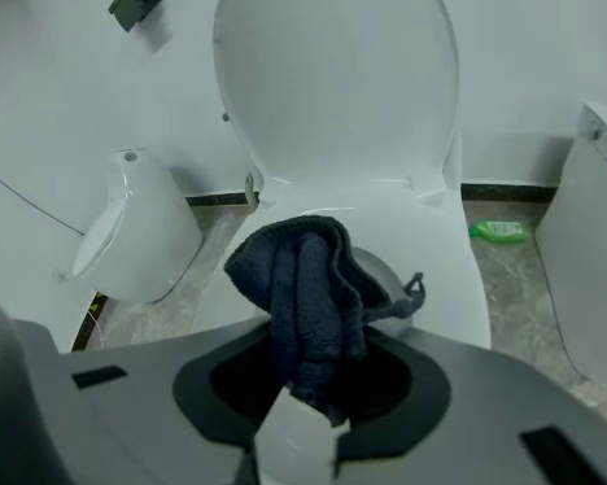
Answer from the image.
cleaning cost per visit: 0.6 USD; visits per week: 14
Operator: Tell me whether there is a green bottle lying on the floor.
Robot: Yes, a green bottle is lying on the floor.
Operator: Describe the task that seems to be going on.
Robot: The gripper seems to be wiping down a toilet with a cloth.
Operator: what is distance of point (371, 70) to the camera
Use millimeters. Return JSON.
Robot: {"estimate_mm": 189}
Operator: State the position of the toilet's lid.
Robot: Raised open
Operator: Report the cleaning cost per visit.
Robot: The cleaning cost per visit is 0.6 USD.
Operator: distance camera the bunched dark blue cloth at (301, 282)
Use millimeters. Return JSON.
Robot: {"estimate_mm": 92}
